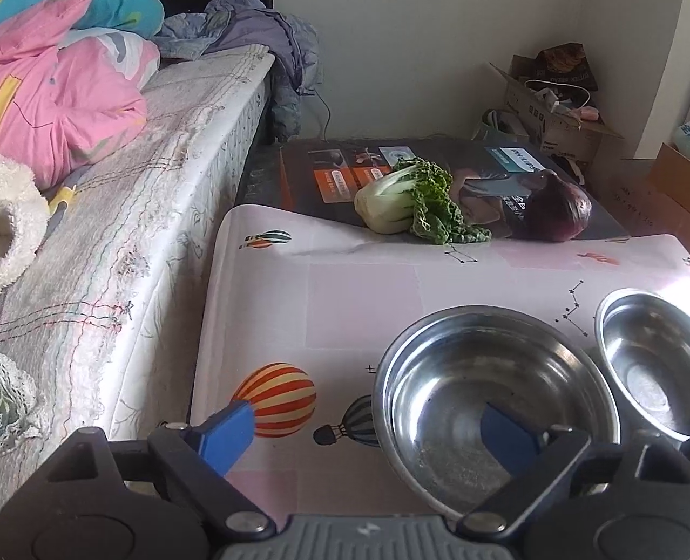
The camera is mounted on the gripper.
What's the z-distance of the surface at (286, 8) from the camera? Its depth is about 135 centimetres.
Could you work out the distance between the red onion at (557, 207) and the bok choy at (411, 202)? It's about 21 centimetres.
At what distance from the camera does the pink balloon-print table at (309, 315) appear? Depth: 35 centimetres.
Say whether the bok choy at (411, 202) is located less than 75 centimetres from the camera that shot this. yep
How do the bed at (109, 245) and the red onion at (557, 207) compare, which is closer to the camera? The closer one is the bed.
